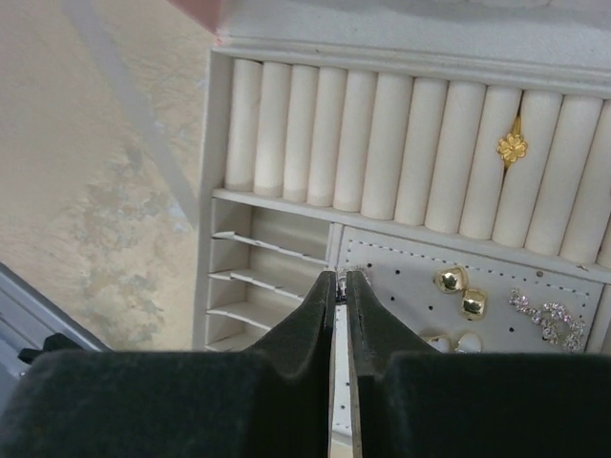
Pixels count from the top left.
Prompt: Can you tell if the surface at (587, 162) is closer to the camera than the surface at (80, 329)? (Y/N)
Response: Y

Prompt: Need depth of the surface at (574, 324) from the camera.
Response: 14.3 centimetres

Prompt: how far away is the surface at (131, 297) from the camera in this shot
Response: 34.6 centimetres

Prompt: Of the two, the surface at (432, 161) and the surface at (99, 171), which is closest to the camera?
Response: the surface at (432, 161)

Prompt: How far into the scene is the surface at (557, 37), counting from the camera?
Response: 12.6 centimetres

